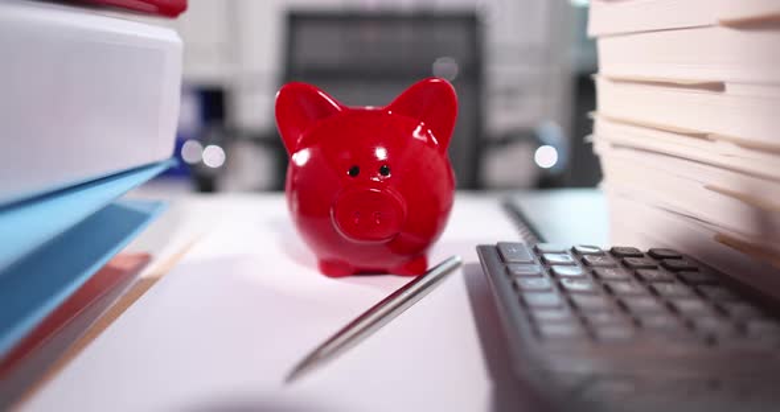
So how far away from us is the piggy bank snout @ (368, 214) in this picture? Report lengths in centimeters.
approximately 32.3 centimeters
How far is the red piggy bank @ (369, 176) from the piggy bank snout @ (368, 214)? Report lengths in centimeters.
approximately 1.7 centimeters
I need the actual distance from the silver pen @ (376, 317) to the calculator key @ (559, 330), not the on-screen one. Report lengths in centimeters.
approximately 8.3 centimeters
